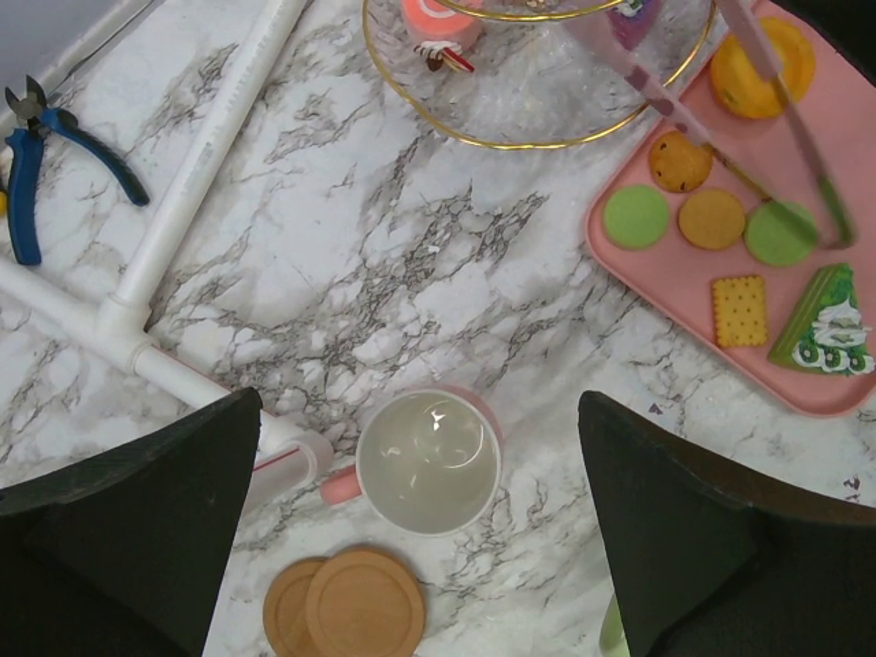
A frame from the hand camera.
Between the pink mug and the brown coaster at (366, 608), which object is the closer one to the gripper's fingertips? pink mug
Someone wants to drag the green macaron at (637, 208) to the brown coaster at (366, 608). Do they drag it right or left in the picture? left
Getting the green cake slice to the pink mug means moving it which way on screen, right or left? left
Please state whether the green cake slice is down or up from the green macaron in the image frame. down
